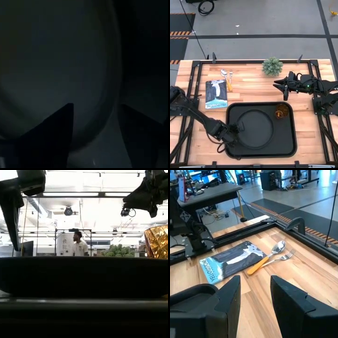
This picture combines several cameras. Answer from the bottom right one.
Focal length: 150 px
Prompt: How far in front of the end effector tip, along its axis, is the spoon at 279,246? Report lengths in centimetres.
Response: About 40.8 centimetres.

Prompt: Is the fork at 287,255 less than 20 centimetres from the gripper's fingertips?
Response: No.

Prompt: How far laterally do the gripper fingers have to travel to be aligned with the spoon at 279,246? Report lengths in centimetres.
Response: 11.7 centimetres to the right.

